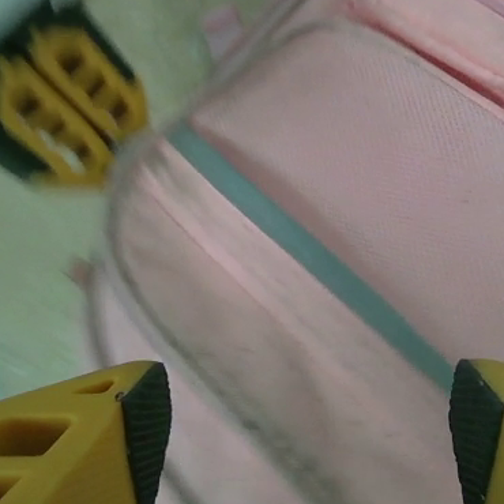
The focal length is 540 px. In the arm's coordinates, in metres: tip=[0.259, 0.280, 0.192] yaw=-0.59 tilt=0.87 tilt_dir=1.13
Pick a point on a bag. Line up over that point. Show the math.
Bag: pixel (352, 225)
Going straight down, the gripper lands at: (360, 399)
Error right in the image ~ -0.002 m
Error up in the image ~ 0.062 m
Image right, in the arm's axes = (cos(yaw), sin(yaw)) = (cos(-0.59), sin(-0.59)) = (0.831, -0.556)
Image up, in the arm's axes = (-sin(yaw), cos(yaw)) = (0.556, 0.831)
Move = error right * image right + error up * image up = -0.002 * (0.831, -0.556) + 0.062 * (0.556, 0.831) = (0.033, 0.053) m
Target = tip + move = (0.259, 0.280) + (0.033, 0.053) = (0.292, 0.333) m
Length of the move = sqrt(0.033**2 + 0.053**2) = 0.062 m
Lined up before the move (within 0.02 m)? 0.062 >= 0.02, so no
